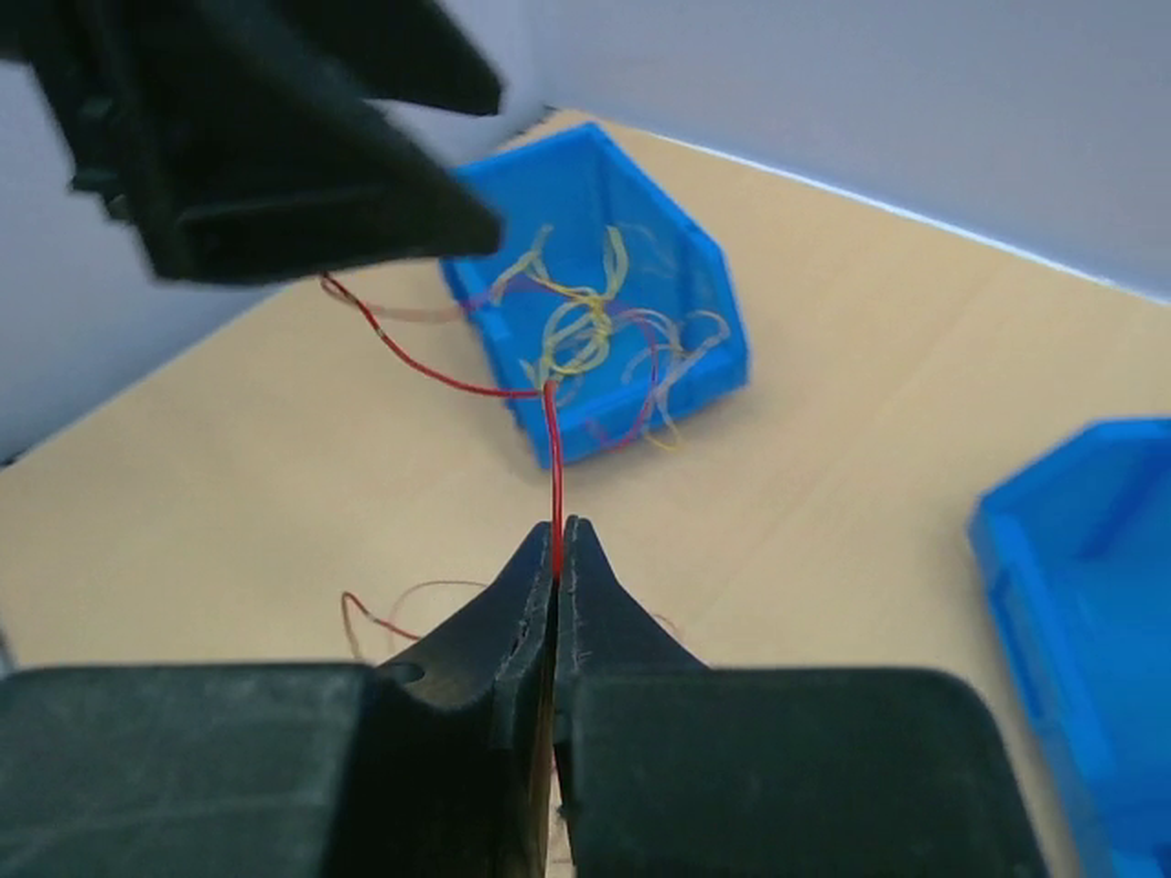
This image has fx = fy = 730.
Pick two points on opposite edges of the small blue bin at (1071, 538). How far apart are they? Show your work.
True span ~ 16.5 cm
Edge pixels: (1071, 441), (1071, 825)
Span in pixels = 825 - 441 = 384 px
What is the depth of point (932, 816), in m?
0.03
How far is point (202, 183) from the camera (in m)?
0.16
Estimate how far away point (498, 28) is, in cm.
77.0
